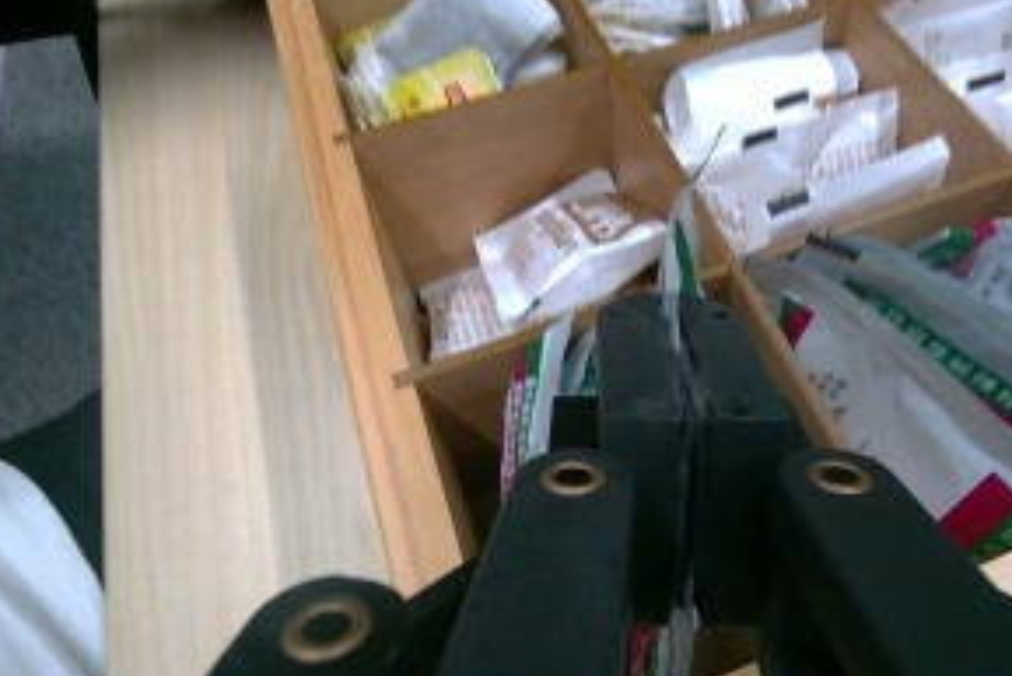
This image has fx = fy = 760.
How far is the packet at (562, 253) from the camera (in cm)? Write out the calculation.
True size ≈ 4.1 cm
Opposite edges: (495, 292), (638, 211)
Size in pixels = √((638 − 495)² + (292 − 211)²) = 164 px
Depth = focal length × true size / size in pixels = 760 × 4.1 / 164 = 19.0 cm
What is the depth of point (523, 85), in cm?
18.9
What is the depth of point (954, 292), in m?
0.144
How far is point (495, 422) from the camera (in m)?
0.165
